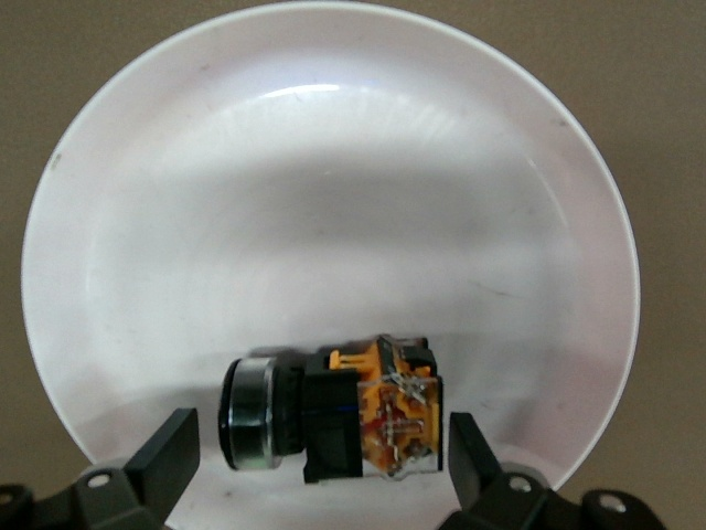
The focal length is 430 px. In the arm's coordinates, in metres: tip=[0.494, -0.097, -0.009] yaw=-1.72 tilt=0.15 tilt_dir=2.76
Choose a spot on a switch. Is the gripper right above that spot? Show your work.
Switch: pixel (337, 416)
Where the gripper would land: (327, 422)
Gap right in the image: about 0.006 m
Gap up in the image: about 0.025 m
Image right, in the arm's axes = (cos(yaw), sin(yaw)) = (cos(-1.72), sin(-1.72)) = (-0.149, -0.989)
Image up, in the arm's axes = (-sin(yaw), cos(yaw)) = (0.989, -0.149)
Move = gap right * image right + gap up * image up = 0.006 * (-0.149, -0.989) + 0.025 * (0.989, -0.149) = (0.024, -0.010) m
Goal = tip + move = (0.494, -0.097) + (0.024, -0.010) = (0.518, -0.107) m
Distance to move = sqrt(0.024^2 + (-0.010)^2) = 0.026 m
Lined up (within 0.02 m)? 0.026 >= 0.02, so no
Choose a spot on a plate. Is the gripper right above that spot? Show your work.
Plate: pixel (332, 166)
Where the gripper would land: (327, 422)
Gap right in the image: about 0.005 m
Gap up in the image: about 0.096 m
Image right, in the arm's axes = (cos(yaw), sin(yaw)) = (cos(-1.72), sin(-1.72)) = (-0.149, -0.989)
Image up, in the arm's axes = (-sin(yaw), cos(yaw)) = (0.989, -0.149)
Move = gap right * image right + gap up * image up = 0.005 * (-0.149, -0.989) + 0.096 * (0.989, -0.149) = (0.094, -0.019) m
Goal = tip + move = (0.494, -0.097) + (0.094, -0.019) = (0.588, -0.116) m
Distance to move = sqrt(0.094^2 + (-0.019)^2) = 0.096 m
Lined up (within 0.02 m)? 0.096 >= 0.02, so no
